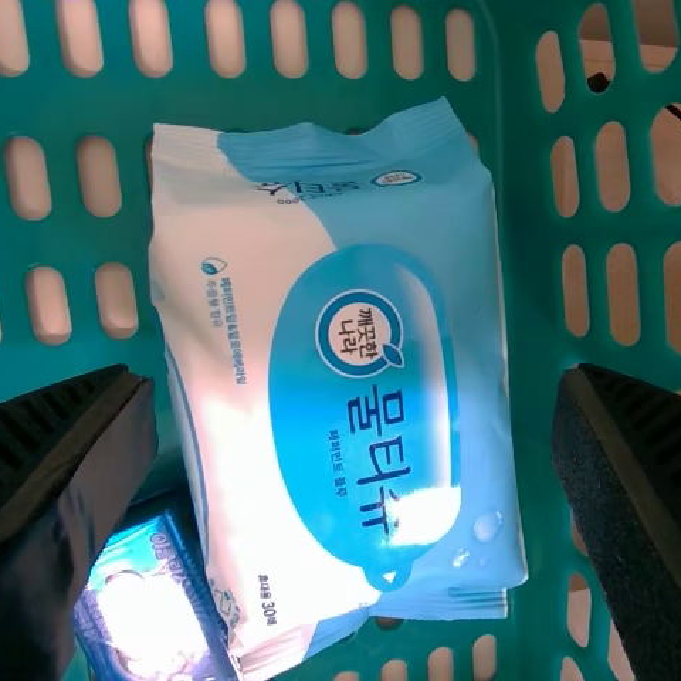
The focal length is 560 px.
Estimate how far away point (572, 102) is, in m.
0.149
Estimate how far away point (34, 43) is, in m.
0.145
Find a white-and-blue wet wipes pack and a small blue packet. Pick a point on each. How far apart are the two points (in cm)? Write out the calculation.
White-and-blue wet wipes pack: pixel (324, 261), depth ≈ 13.4 cm
Small blue packet: pixel (146, 623), depth ≈ 15.1 cm
Gap in the image plane ≈ 11.0 cm
Depth gap = 15.1 - 13.4 = 1.7 cm
Distance = sqrt(gap in the image plane^2 + depth gap^2) = sqrt(11.0^2 + 1.7^2) = 11.1 cm
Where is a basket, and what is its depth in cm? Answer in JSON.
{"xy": [43, 261], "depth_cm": 15.2}
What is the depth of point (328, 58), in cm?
16.4
